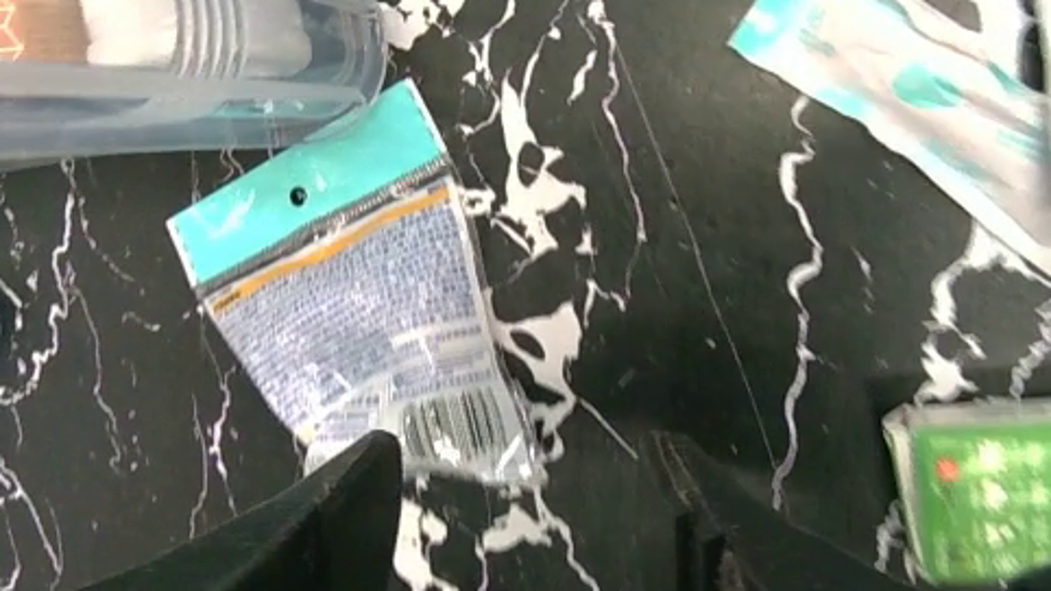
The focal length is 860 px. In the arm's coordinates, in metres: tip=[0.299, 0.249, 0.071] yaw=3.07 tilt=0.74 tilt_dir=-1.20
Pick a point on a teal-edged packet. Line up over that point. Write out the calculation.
Teal-edged packet: at (332, 264)
Going straight down, the gripper lands at: (614, 369)
Error right in the image ≈ -0.069 m
Error up in the image ≈ 0.022 m
Image right, in the arm's axes = (cos(yaw), sin(yaw)) = (cos(3.07), sin(3.07)) = (-0.997, 0.072)
Image up, in the arm's axes = (-sin(yaw), cos(yaw)) = (-0.072, -0.997)
Move = error right × image right + error up × image up = -0.069 × (-0.997, 0.072) + 0.022 × (-0.072, -0.997) = (0.067, -0.027) m
New position = tip + move = (0.299, 0.249) + (0.067, -0.027) = (0.366, 0.222) m
Length of the move = √(0.067² + (-0.027)²) = 0.072 m
Lined up to begin with (within 0.02 m)? 0.072 ≥ 0.02, so no
